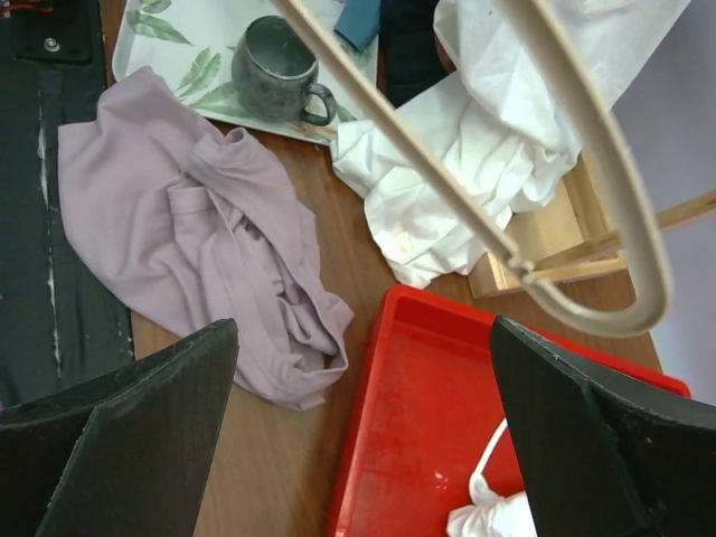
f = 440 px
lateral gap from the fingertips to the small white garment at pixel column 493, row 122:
right by 147 mm
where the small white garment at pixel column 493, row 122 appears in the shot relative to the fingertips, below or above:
above
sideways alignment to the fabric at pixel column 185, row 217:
left by 180 mm
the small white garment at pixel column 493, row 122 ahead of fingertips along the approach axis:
376 mm
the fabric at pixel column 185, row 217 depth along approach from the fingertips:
241 mm
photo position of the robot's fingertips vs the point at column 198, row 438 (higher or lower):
higher
